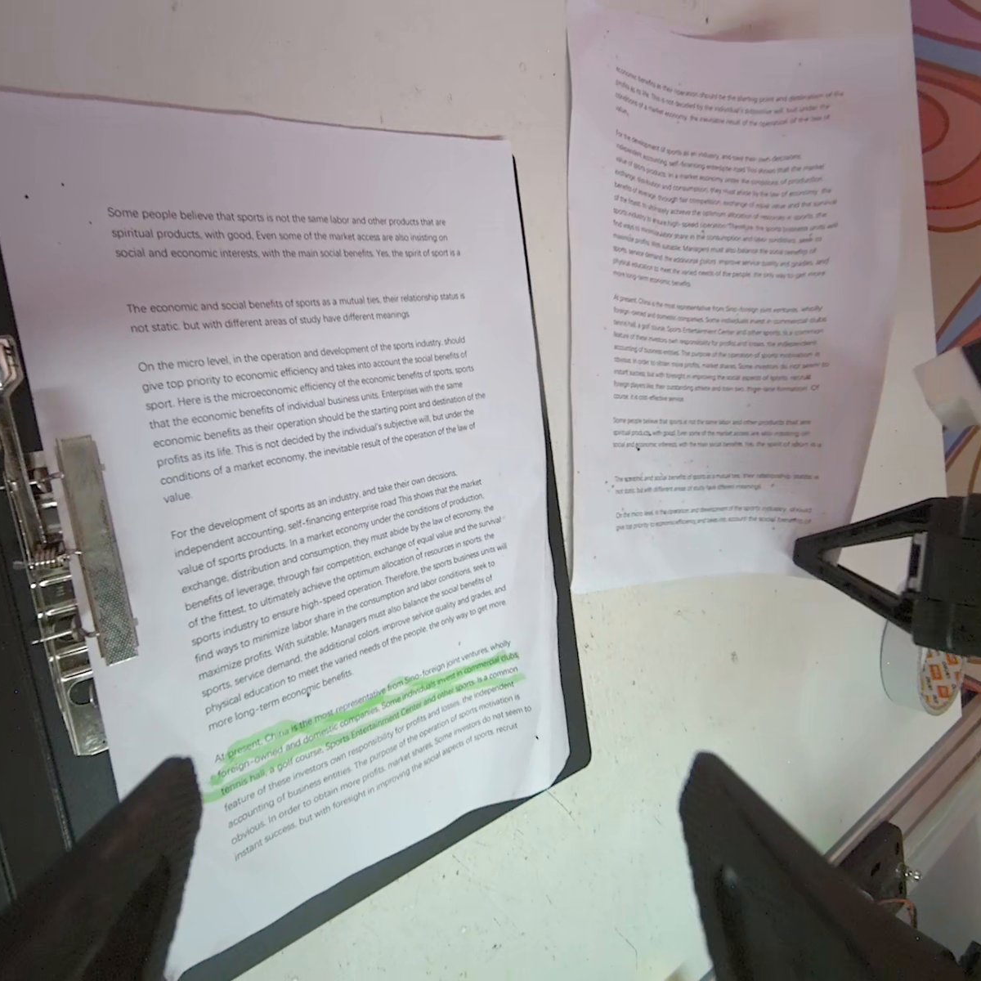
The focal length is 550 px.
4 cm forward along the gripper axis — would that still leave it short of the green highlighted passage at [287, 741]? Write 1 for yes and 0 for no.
1
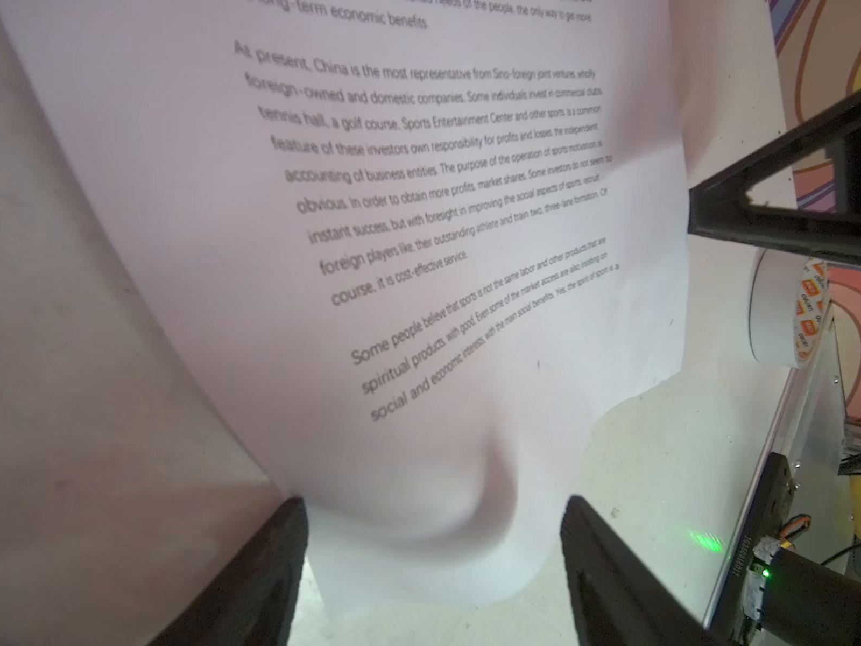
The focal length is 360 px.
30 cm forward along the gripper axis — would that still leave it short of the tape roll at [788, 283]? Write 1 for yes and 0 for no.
0
